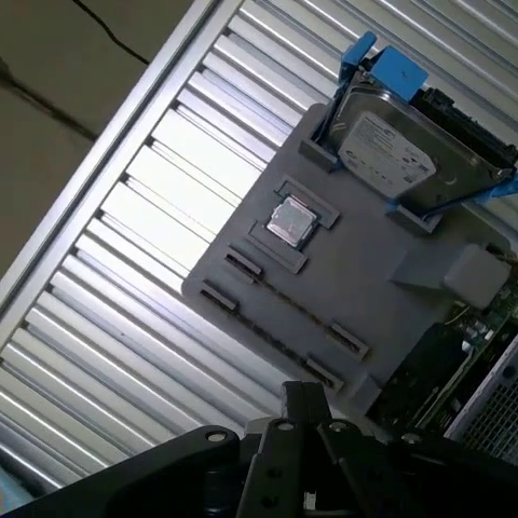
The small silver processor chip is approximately 3.5 cm in width.
